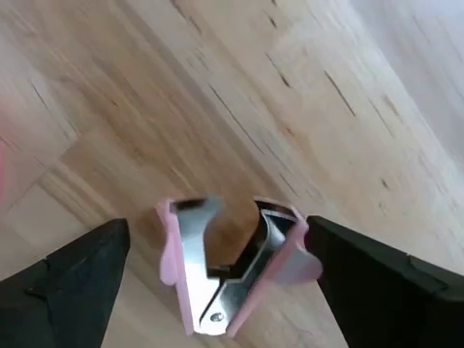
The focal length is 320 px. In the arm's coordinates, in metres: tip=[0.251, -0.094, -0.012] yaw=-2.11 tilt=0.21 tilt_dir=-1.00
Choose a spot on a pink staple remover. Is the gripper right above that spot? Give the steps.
Pink staple remover: at (230, 269)
Where the gripper would land: (217, 221)
Gap right in the picture ≈ 0.002 m
Gap up in the picture ≈ -0.013 m
Picture right, in the arm's axes = (cos(yaw), sin(yaw)) = (cos(-2.11), sin(-2.11)) = (-0.513, -0.858)
Picture up, in the arm's axes = (-sin(yaw), cos(yaw)) = (0.858, -0.513)
Move = gap right × picture right + gap up × picture up = 0.002 × (-0.513, -0.858) + (-0.013) × (0.858, -0.513) = (-0.012, 0.005) m
New position = tip + move = (0.251, -0.094) + (-0.012, 0.005) = (0.239, -0.089) m
Distance to move = √((-0.012)² + 0.005²) = 0.013 m
Lined up (within 0.02 m)? 0.013 < 0.02, so yes
